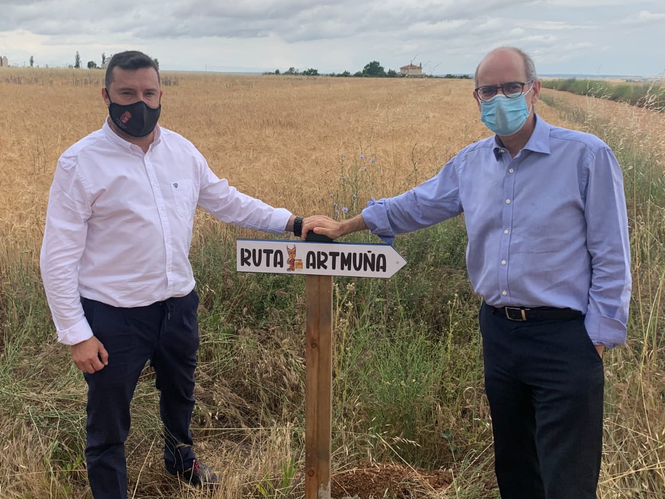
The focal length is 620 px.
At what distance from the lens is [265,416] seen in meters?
3.75

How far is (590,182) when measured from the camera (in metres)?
2.22

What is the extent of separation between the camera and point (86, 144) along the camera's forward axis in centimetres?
253

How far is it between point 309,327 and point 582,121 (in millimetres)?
13724

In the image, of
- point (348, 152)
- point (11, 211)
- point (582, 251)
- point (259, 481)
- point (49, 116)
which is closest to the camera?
point (582, 251)

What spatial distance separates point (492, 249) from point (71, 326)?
1.69m

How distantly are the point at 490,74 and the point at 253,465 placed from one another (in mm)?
2161

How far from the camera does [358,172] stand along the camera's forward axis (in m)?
7.59

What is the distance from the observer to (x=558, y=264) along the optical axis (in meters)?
2.28

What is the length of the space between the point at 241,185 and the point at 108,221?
5.48 meters

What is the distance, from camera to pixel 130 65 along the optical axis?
8.52ft

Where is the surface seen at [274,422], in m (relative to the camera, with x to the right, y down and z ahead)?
(-0.33, 0.98, 3.56)

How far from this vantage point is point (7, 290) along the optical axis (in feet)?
14.9

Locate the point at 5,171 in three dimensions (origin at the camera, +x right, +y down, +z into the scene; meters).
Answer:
(-4.81, -1.14, 8.75)

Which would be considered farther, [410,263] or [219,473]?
[410,263]

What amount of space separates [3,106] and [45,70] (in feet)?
186

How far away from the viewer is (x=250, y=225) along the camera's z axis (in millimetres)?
3227

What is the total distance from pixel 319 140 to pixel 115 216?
11036mm

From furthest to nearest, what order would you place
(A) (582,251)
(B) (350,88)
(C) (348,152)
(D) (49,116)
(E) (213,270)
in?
(B) (350,88), (D) (49,116), (C) (348,152), (E) (213,270), (A) (582,251)

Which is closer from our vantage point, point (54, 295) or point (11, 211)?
point (54, 295)

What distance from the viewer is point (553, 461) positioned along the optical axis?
233 centimetres

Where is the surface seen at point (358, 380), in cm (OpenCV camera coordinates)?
(15, 78, 380)
